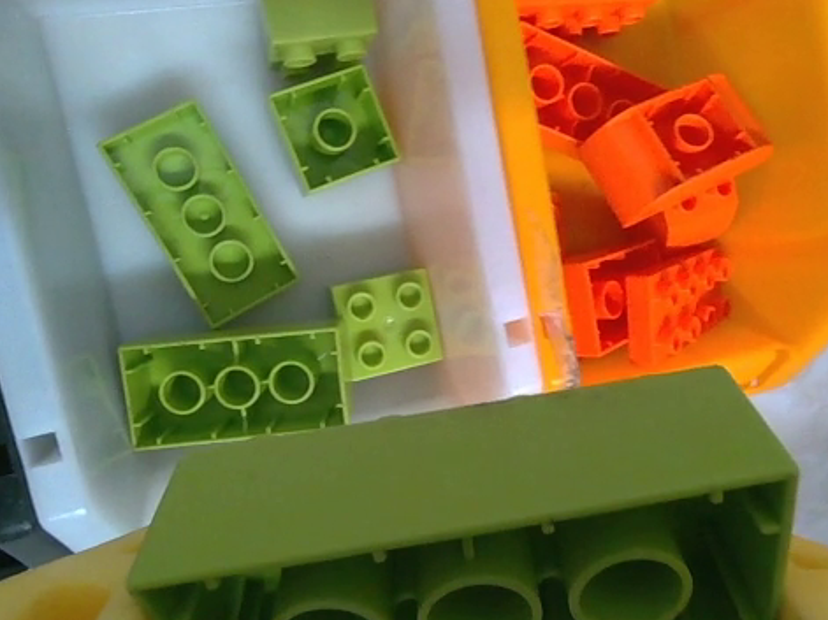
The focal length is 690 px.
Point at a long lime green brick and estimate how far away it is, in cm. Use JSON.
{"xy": [556, 552], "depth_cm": 7.7}
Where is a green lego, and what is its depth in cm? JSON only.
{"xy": [217, 389], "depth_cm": 20.3}
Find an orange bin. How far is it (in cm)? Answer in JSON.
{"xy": [751, 11], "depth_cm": 23.2}
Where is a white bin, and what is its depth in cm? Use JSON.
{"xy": [95, 4], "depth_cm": 20.7}
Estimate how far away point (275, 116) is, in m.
0.208
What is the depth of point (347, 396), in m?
0.211
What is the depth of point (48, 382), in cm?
14.7
